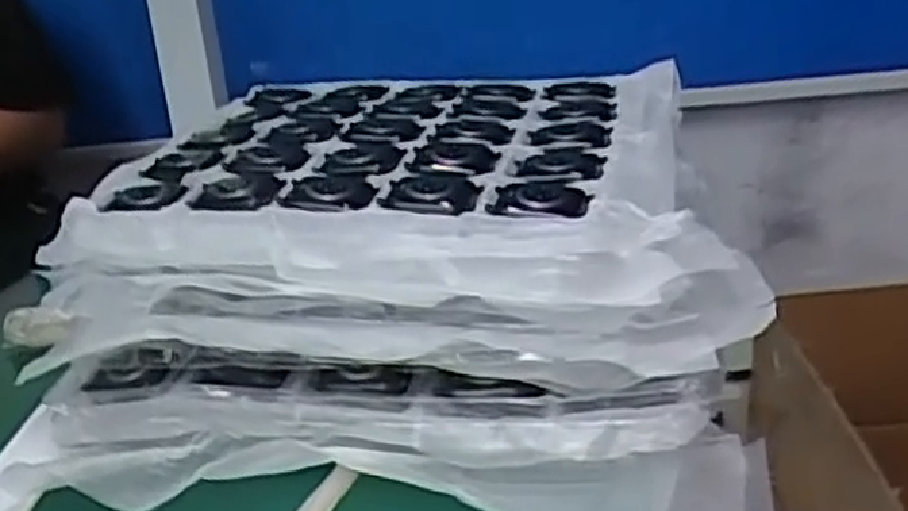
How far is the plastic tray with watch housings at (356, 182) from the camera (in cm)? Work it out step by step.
Edges: (67, 203), (675, 199)
Real size ≈ 34.8 cm
Size in pixels = √((675 − 67)² + (203 − 199)²) = 608 px
Focal length ≈ 960 px
Distance = focal length × real size ÷ size in pixels = 960 × 34.8 ÷ 608 = 54.9 cm
